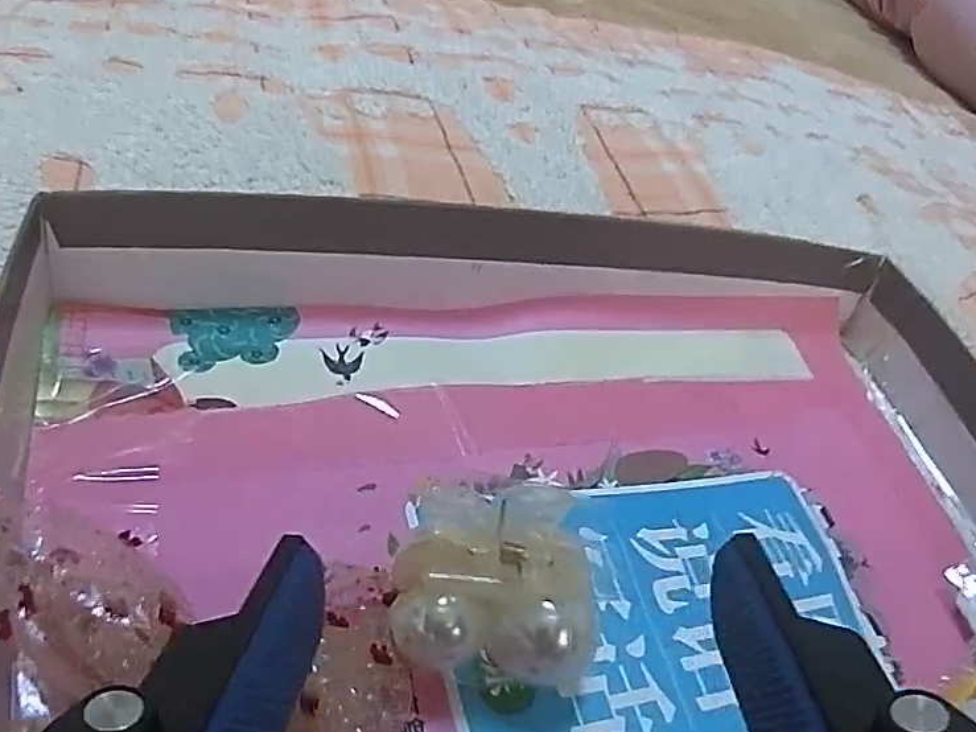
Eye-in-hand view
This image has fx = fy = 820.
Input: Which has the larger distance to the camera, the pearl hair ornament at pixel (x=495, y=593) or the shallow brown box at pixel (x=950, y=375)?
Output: I think the shallow brown box.
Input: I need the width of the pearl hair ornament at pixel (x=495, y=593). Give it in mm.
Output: It's about 42 mm across.
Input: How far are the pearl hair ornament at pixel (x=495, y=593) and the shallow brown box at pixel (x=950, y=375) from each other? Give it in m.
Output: They're about 0.204 m apart.
